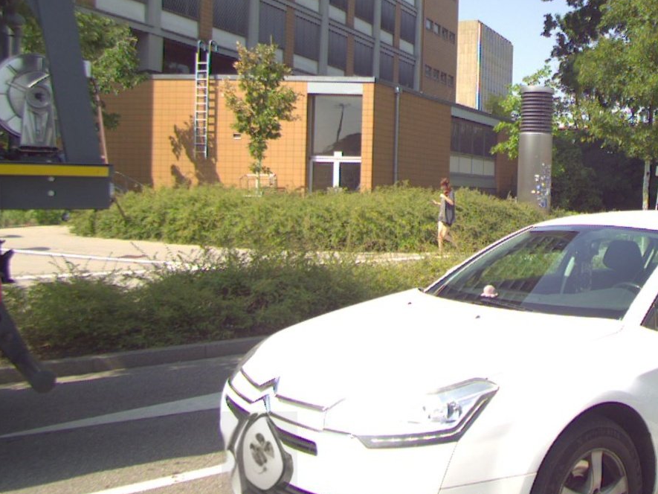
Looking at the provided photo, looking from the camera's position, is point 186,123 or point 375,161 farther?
point 186,123

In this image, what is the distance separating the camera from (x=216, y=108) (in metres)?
27.6

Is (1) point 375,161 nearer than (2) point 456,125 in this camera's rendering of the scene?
Yes

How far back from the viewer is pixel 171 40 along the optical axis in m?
34.5

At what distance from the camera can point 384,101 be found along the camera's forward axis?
25.7m

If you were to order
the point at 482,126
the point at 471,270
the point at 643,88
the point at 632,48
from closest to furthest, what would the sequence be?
the point at 471,270
the point at 643,88
the point at 632,48
the point at 482,126

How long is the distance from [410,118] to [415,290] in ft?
78.5

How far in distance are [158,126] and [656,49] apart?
20358 millimetres

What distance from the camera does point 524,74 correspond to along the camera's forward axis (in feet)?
78.5

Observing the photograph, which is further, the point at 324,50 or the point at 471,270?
the point at 324,50

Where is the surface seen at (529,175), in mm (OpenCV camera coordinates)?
(5416, -1837, 19461)

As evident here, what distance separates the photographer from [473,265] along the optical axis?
173 inches

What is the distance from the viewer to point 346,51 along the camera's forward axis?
47119mm

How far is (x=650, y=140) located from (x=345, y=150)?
1749 centimetres

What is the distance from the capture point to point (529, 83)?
23711 mm

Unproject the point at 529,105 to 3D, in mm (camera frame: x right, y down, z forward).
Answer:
(5432, -3696, 19332)

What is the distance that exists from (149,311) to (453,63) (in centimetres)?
5763

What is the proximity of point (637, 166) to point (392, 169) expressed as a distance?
22935 millimetres

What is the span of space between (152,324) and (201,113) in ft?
69.1

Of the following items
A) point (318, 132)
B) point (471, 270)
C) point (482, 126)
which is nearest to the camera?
point (471, 270)

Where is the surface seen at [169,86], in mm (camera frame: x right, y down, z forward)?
(-5714, -5690, 28389)

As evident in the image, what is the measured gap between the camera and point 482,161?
33.9m

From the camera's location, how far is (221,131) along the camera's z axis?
27.6 m
